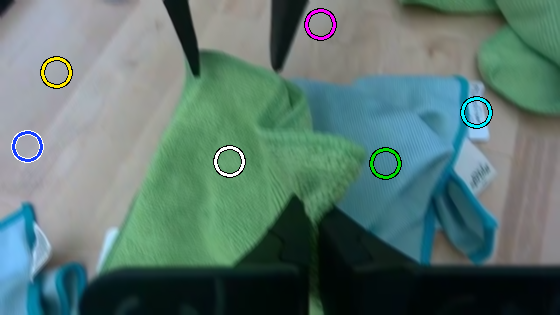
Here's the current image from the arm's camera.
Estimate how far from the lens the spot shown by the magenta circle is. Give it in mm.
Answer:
266 millimeters.
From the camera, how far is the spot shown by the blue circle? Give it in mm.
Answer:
256 millimeters.
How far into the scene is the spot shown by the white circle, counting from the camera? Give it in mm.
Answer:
187 millimeters.
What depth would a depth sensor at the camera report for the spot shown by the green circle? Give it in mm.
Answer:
154 millimeters.
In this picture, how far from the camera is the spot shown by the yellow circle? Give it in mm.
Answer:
285 millimeters.
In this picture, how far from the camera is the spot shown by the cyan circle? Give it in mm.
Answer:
213 millimeters.
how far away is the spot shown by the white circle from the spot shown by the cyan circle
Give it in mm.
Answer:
188 millimeters.
